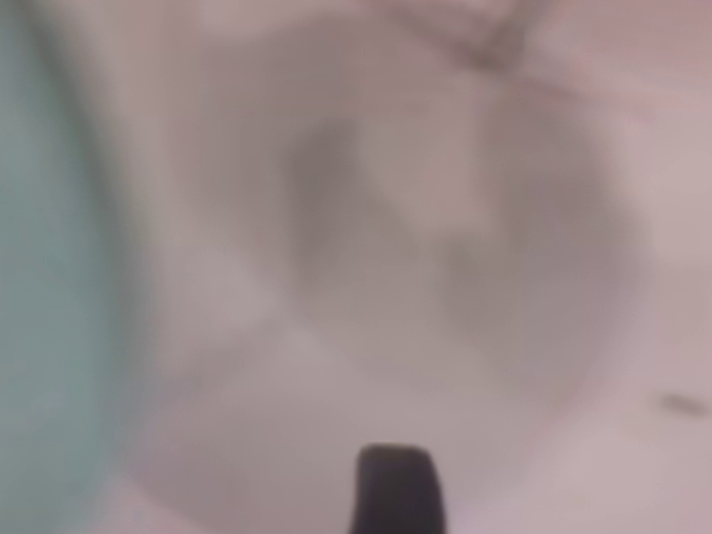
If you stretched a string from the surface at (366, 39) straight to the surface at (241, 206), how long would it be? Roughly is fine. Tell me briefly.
7cm or so.

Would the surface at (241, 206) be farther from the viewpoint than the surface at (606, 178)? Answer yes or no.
yes

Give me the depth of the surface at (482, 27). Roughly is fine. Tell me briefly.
It's about 35cm away.

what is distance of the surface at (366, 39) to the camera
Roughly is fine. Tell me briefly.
I'd estimate 38cm.

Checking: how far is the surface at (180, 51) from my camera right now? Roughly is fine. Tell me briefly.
Around 43cm.

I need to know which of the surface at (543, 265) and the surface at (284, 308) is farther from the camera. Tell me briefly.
Farther: the surface at (284, 308)

